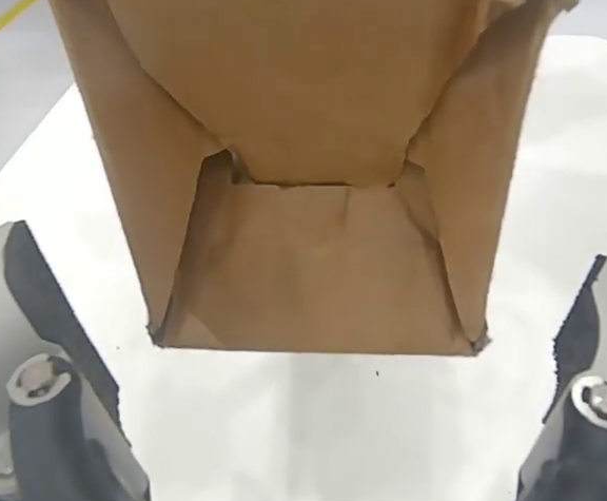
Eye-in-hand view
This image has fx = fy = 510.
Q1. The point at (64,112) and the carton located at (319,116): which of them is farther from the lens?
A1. I'd go with the point at (64,112).

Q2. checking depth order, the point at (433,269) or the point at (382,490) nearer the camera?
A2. the point at (433,269)

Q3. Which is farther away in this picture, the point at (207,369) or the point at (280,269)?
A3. the point at (207,369)

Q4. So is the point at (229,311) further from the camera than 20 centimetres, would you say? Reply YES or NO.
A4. NO

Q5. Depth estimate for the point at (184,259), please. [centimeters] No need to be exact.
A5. 11 centimetres from the camera.

